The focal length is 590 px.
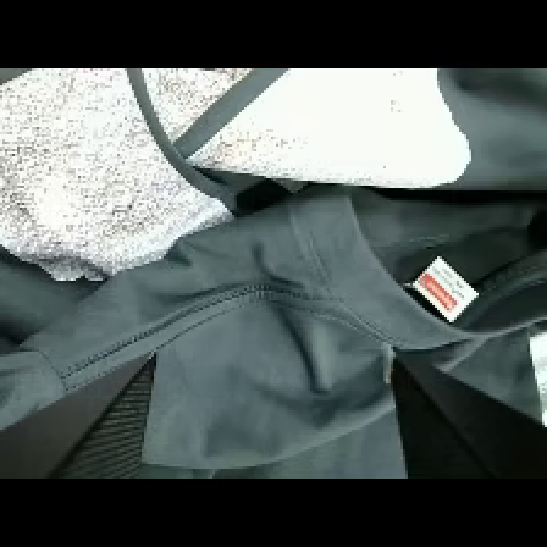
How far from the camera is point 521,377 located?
33.3 cm

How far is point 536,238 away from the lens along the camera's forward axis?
31.2cm

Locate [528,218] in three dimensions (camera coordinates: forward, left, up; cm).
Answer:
(31.0, -14.5, 3.4)

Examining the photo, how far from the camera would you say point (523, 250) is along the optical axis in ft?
1.028

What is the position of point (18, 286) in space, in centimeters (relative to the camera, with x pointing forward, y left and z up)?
(26.3, 10.6, -0.2)

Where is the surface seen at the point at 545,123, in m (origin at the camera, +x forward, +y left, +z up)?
(0.282, -0.140, 0.077)

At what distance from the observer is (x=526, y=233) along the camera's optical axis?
1.022 ft

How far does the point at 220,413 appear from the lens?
274 millimetres

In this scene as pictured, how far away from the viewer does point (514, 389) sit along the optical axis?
333 mm

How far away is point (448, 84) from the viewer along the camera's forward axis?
0.274m

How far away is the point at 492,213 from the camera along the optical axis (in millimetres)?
306

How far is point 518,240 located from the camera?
31.2 cm
